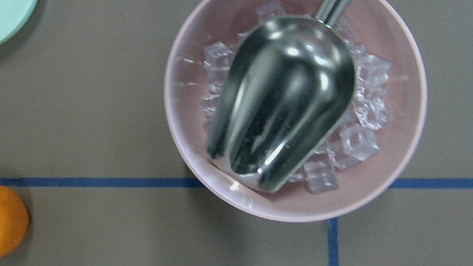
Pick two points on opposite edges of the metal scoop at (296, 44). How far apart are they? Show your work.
Physical size ≈ 8.1 cm
Edge pixels: (257, 28), (354, 68)
Size in the image = √((354 − 257)² + (68 − 28)²) = 105 px
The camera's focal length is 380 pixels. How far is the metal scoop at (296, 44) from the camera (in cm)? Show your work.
Distance = focal length × physical size / size in the image = 380 × 8.1 / 105 = 29.3 cm
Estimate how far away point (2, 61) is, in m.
0.433
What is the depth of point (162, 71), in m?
0.410
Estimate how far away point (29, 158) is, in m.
0.419
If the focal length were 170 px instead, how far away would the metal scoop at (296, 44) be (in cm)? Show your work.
Distance = focal length × physical size / size in the image = 170 × 8.1 / 105 = 13.1 cm
